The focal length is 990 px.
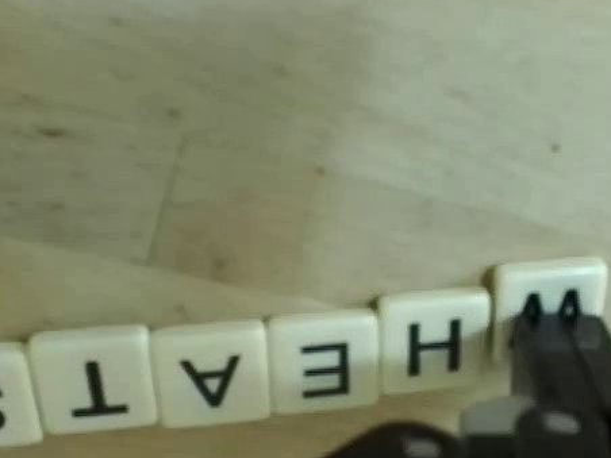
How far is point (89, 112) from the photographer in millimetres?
144

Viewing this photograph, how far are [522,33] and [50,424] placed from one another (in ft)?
0.322

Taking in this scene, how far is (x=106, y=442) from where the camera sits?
0.570ft

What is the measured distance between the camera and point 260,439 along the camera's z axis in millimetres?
177

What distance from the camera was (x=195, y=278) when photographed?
0.522 feet

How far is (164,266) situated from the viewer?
15.7cm

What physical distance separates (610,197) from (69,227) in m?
0.086

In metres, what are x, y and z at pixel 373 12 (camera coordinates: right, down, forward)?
(0.010, -0.030, 0.140)

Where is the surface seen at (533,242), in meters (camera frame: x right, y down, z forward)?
(0.038, 0.002, 0.162)

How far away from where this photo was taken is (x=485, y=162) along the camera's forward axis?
0.505 ft

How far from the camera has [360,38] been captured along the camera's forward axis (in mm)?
142

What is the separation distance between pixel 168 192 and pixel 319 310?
0.032 meters

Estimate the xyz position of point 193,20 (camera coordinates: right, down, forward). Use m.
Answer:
(-0.015, -0.028, 0.139)

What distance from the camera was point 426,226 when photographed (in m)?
0.159

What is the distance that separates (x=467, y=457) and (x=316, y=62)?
6.0cm

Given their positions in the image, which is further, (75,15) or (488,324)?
(488,324)

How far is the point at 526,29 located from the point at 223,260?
0.058m

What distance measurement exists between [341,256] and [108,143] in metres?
0.040

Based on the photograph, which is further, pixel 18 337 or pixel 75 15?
pixel 18 337

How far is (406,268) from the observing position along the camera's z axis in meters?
0.162
